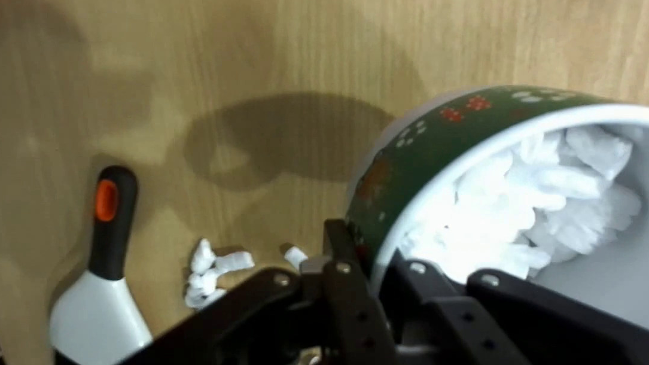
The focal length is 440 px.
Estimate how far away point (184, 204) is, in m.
0.361
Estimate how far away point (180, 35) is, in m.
0.315
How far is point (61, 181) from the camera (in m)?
0.414
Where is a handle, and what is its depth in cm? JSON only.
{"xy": [114, 189], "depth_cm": 36.9}
